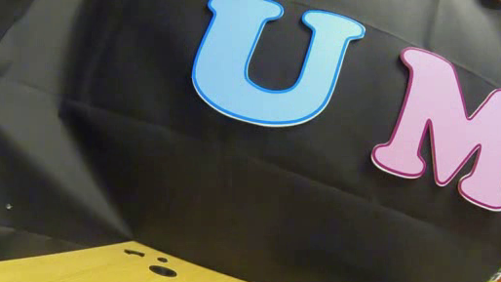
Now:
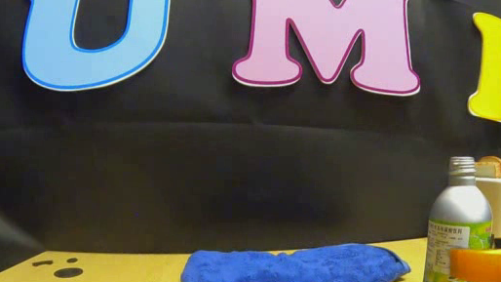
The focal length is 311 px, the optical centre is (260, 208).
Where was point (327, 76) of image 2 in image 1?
[442, 179]
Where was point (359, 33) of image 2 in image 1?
[477, 147]
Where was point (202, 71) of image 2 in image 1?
[345, 142]
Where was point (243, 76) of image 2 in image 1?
[379, 160]
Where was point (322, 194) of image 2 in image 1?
[400, 272]
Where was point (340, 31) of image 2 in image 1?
[464, 142]
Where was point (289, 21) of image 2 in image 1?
[428, 122]
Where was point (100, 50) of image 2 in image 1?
[269, 91]
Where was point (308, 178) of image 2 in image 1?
[396, 256]
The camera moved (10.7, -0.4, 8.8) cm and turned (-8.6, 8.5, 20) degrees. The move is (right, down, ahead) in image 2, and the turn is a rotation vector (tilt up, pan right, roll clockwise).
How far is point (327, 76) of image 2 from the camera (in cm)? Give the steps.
Match in image 1: (442, 179)
Lens distortion: too large to triangulate
Estimated depth ≈ 46.7 cm
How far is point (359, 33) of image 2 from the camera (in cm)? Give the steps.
Match in image 1: (477, 147)
Lens distortion: too large to triangulate
Estimated depth ≈ 45.0 cm
